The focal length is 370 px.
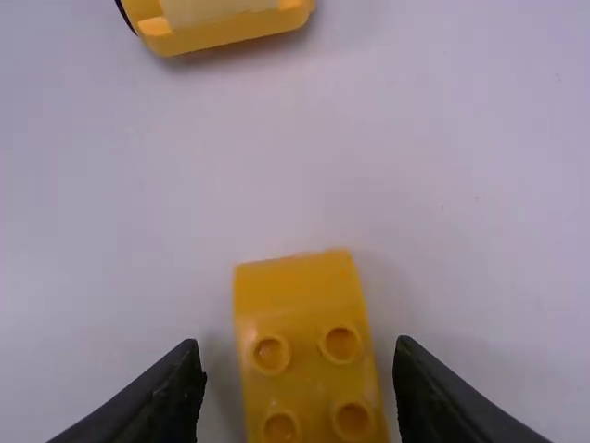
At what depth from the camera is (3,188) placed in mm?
116

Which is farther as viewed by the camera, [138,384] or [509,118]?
[509,118]

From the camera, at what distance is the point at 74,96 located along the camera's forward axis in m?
0.123

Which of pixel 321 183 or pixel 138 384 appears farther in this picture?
pixel 321 183

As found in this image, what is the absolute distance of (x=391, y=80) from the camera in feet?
0.395

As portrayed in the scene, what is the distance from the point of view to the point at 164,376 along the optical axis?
7.2 cm

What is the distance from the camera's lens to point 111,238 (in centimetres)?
11.1

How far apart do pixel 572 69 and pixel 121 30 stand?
154 millimetres

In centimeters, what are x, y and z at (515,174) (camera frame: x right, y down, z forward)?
(6.8, -1.5, 11.2)

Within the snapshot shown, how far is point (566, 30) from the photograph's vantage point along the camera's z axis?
0.123 metres

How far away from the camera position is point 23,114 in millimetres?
122

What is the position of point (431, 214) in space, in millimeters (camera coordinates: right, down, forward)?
(41, -2, 110)

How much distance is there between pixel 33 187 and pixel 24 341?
4.8 cm

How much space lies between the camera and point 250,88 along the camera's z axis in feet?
0.398

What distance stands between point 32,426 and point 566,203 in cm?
16.8

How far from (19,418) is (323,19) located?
0.155m
